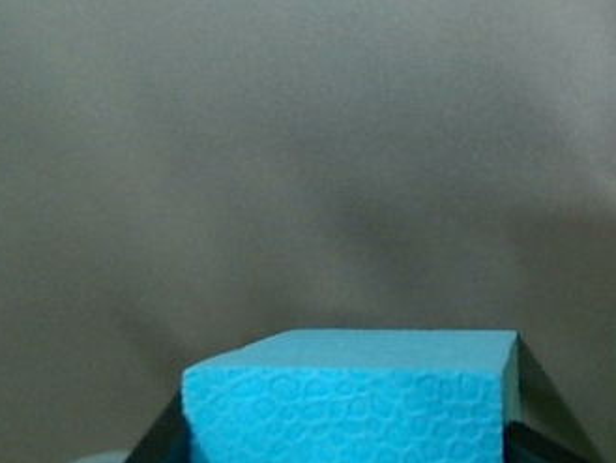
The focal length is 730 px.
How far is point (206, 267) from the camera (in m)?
0.20
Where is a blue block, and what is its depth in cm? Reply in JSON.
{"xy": [345, 462], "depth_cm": 12.3}
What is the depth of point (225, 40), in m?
0.20
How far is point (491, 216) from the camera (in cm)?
18.3
